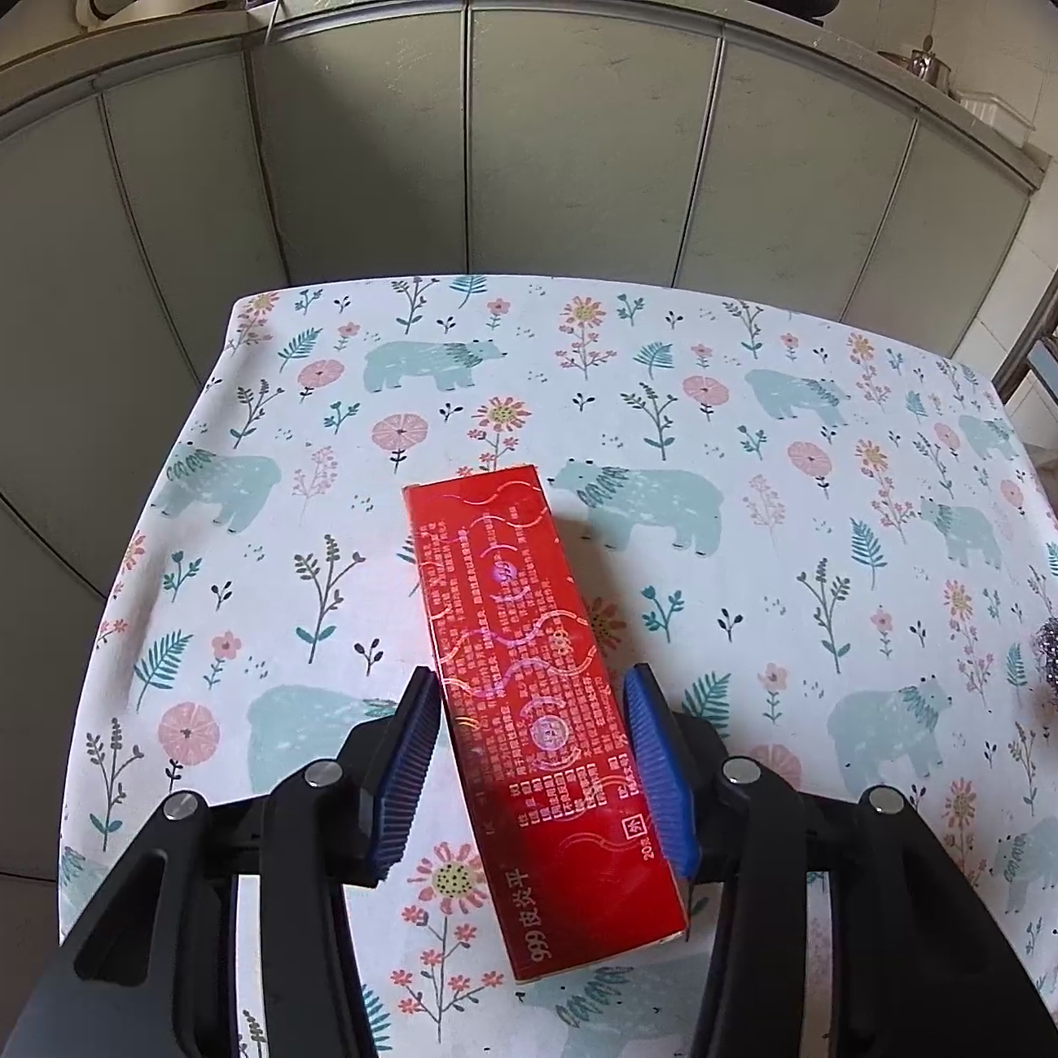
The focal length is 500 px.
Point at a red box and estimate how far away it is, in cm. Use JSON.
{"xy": [581, 883], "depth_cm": 8.9}
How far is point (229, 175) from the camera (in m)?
0.520
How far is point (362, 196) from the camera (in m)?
0.693
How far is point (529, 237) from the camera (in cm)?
78.2
